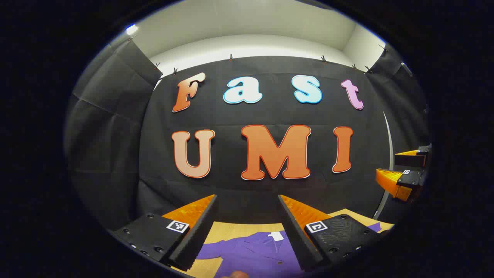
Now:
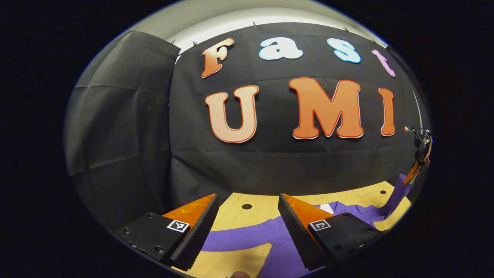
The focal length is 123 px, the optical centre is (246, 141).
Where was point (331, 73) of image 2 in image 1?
[284, 119]
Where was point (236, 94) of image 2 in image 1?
[196, 136]
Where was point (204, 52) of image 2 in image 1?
[179, 84]
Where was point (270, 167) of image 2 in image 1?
[222, 201]
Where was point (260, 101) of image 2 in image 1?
[215, 145]
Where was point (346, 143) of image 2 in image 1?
[292, 182]
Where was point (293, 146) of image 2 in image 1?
[242, 185]
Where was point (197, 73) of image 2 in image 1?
[169, 106]
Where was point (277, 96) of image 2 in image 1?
[230, 141]
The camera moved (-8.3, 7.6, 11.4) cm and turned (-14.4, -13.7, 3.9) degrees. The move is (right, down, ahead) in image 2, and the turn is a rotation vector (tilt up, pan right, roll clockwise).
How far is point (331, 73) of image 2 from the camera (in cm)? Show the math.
In image 1: (284, 119)
Lens distortion: too large to triangulate
Estimated depth ≈ 42.1 cm
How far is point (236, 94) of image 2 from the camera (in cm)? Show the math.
In image 1: (196, 136)
Lens distortion: too large to triangulate
Estimated depth ≈ 63.1 cm
